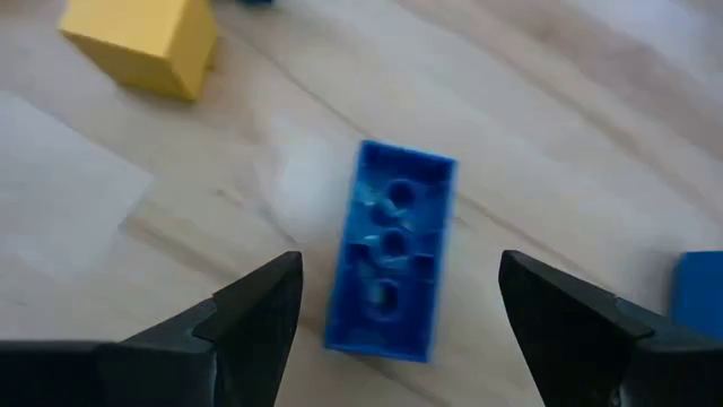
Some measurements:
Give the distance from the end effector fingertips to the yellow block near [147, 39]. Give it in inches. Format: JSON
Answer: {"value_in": 3.9}
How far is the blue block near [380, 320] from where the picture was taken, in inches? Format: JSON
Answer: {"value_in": 4.6}
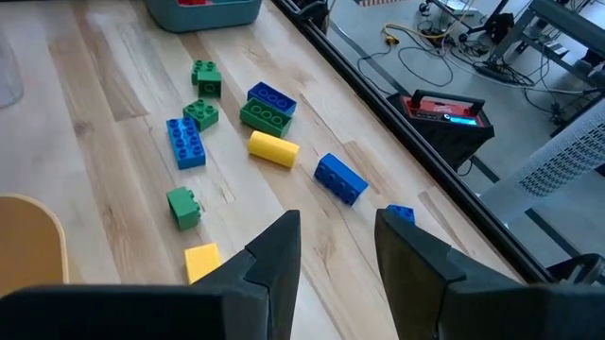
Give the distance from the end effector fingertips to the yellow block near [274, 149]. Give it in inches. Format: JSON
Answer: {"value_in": 11.1}
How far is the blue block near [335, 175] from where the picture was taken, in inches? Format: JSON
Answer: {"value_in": 14.7}
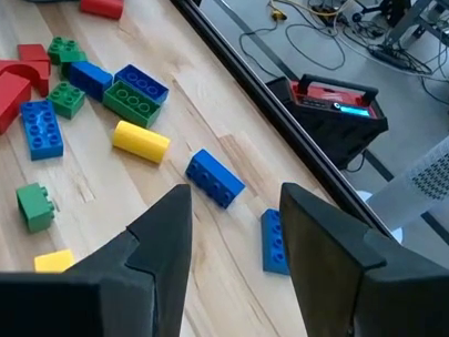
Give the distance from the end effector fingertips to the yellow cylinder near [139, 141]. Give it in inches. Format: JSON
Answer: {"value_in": 11.8}
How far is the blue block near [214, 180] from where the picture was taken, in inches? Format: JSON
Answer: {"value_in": 15.4}
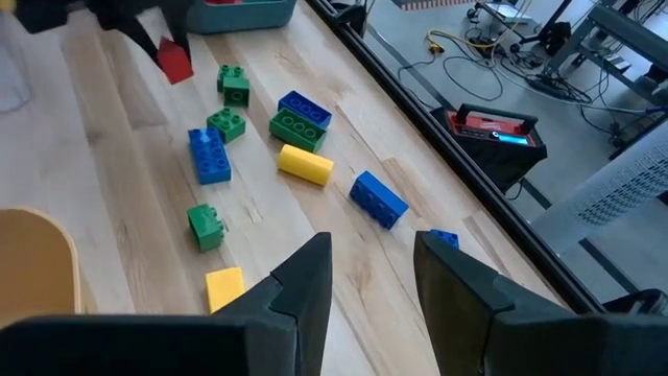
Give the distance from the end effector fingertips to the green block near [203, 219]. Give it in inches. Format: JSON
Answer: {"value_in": 9.4}
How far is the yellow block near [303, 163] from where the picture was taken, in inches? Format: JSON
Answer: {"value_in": 15.1}
